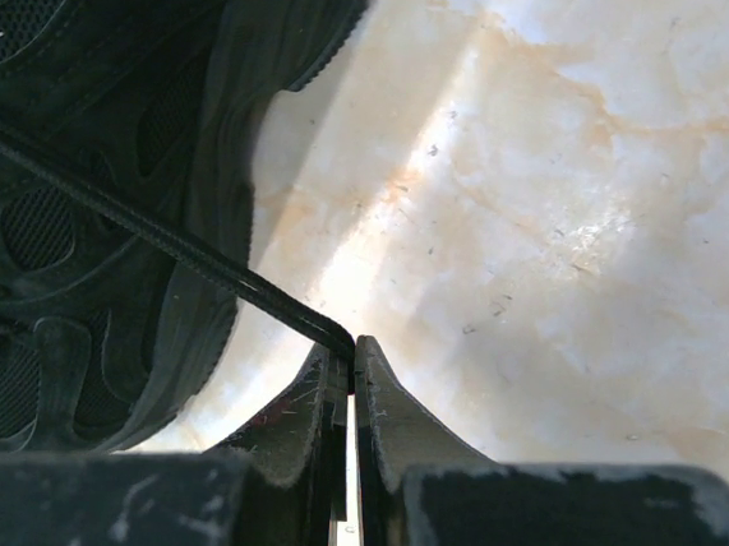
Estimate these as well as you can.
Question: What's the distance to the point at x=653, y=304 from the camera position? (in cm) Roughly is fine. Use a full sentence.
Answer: Looking through the camera, the point at x=653, y=304 is about 14 cm away.

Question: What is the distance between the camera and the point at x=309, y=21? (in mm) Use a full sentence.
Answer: Seen from the camera, the point at x=309, y=21 lies at a depth of 165 mm.

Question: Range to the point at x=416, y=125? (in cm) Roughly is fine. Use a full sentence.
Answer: The point at x=416, y=125 appears at a camera distance of 17 cm.

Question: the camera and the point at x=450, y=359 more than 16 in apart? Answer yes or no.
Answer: no

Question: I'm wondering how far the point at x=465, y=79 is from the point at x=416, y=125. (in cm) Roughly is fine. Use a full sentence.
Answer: A string stretched from the point at x=416, y=125 to the point at x=465, y=79 would measure 2 cm.

